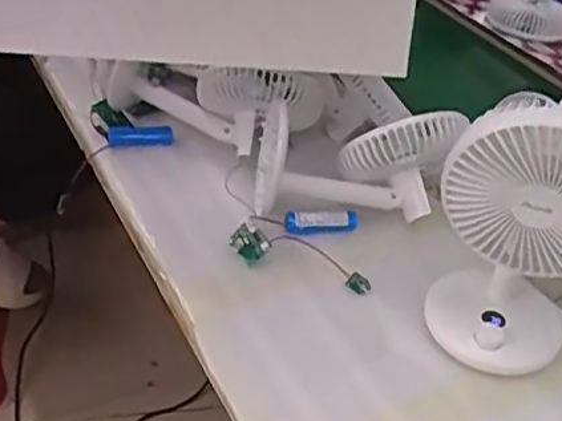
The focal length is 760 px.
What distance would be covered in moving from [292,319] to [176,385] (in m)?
0.94

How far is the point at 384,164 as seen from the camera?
696 mm

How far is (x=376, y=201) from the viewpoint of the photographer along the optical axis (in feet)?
2.36

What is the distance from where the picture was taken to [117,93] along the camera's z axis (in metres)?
0.79

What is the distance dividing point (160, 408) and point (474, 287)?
40.52 inches

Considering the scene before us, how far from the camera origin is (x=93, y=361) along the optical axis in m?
1.53

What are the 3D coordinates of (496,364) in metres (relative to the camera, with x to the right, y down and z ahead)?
(0.165, 0.118, 0.582)

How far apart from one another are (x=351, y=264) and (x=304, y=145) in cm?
19.7

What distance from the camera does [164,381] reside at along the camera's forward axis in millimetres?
1538

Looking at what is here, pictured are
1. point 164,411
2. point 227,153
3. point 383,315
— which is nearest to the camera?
point 383,315

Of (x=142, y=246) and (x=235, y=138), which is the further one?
(x=235, y=138)

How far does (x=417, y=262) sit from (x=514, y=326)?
4.11 inches

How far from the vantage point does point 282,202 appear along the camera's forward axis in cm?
70.0

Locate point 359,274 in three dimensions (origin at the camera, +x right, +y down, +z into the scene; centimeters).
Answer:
(6.8, 5.5, 66.2)

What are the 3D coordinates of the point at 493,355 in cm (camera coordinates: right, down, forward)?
(16.3, 11.1, 58.3)

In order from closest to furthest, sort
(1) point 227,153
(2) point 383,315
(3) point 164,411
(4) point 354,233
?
1. (2) point 383,315
2. (4) point 354,233
3. (1) point 227,153
4. (3) point 164,411

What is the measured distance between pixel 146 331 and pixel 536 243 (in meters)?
1.12

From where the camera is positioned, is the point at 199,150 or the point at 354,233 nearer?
the point at 354,233

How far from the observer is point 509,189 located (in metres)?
0.49

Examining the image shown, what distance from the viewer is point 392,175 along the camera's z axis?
70.8 cm

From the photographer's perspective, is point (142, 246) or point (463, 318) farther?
point (142, 246)

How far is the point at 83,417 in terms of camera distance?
1.49 m

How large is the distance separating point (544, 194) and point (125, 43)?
32.6 centimetres
